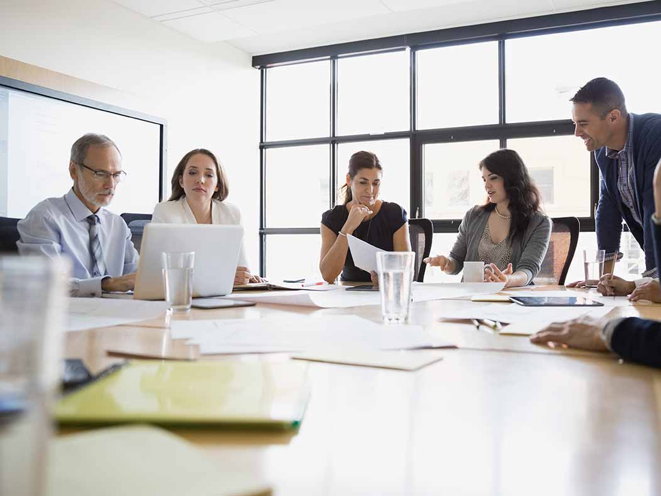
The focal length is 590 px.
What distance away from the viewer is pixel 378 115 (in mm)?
5554

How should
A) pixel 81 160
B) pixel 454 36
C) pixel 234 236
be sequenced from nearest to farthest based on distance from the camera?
pixel 234 236
pixel 81 160
pixel 454 36

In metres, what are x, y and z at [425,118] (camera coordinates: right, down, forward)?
(0.87, -1.18, 5.32)

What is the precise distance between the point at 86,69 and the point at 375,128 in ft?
8.28

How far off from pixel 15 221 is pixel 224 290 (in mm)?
1102

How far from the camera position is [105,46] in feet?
14.4

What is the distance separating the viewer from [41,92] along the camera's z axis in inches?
147

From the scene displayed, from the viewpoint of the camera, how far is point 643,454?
0.44 m

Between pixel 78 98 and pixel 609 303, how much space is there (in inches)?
143

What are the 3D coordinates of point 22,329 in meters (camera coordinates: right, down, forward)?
(-0.12, 0.03, 0.24)

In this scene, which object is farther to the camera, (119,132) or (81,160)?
(119,132)

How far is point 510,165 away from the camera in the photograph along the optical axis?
3.00 m

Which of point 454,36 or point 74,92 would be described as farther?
point 454,36

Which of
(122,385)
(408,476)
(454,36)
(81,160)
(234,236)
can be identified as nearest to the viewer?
(408,476)

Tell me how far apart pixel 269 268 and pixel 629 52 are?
12.5 feet

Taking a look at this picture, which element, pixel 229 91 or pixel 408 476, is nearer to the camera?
pixel 408 476

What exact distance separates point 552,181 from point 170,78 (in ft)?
11.0

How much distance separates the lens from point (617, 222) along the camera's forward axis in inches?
109

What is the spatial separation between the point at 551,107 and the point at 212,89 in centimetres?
303

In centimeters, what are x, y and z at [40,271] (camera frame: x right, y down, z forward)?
(-12, 1, 24)

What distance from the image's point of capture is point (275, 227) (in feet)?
19.8

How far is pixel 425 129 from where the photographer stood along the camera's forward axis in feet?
17.4

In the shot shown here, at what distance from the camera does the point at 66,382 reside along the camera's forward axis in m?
0.57
